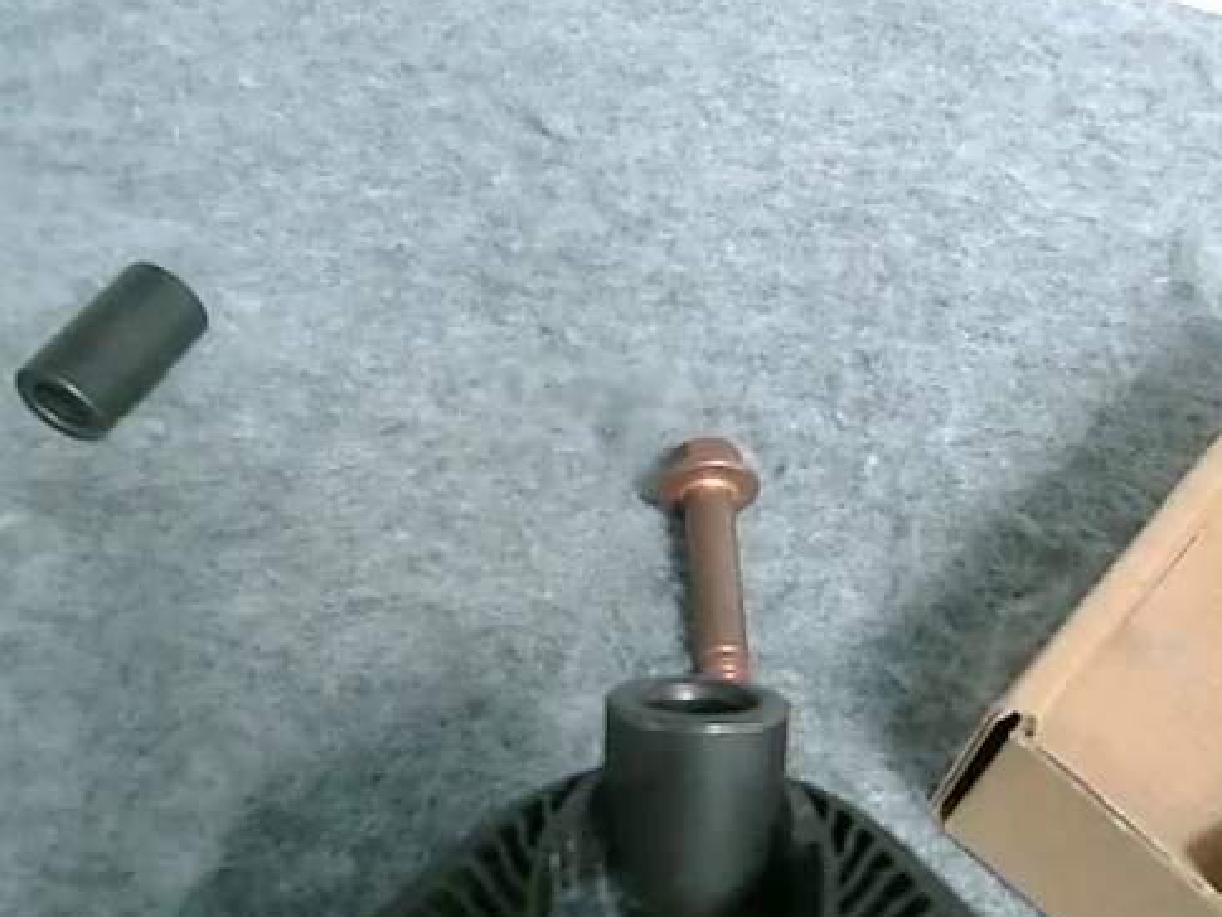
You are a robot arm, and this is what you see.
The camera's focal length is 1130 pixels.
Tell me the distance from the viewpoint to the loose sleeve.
208 mm.
